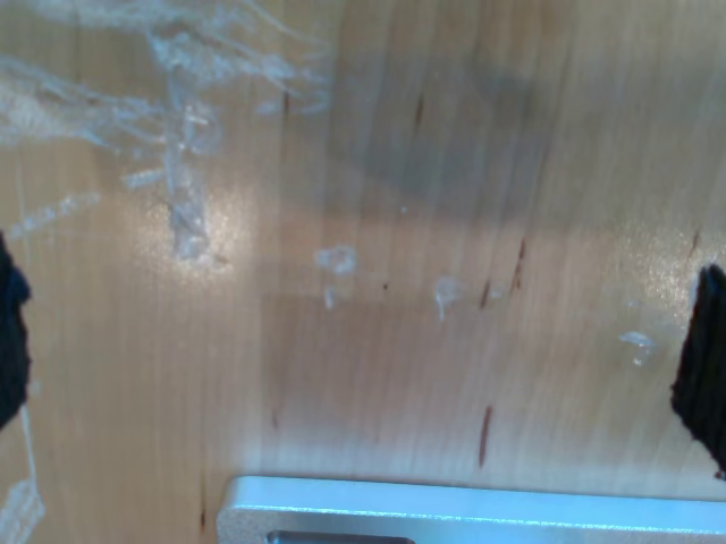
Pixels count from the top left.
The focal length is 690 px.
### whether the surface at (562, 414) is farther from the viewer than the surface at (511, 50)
yes

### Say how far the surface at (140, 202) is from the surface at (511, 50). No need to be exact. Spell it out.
sixty-one millimetres

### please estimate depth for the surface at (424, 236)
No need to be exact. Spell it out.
one hundred thirteen millimetres

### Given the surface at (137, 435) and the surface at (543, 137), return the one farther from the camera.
the surface at (137, 435)

